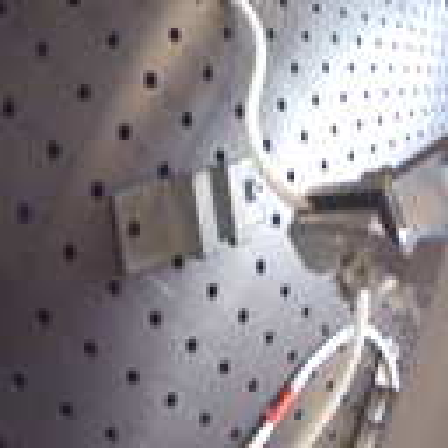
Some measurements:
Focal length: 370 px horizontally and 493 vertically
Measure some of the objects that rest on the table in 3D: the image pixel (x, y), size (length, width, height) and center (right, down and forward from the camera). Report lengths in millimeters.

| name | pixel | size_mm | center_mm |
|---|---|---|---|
| gray metal bracket | [155, 222] | [84, 30, 29] | [-9, -5, 179] |

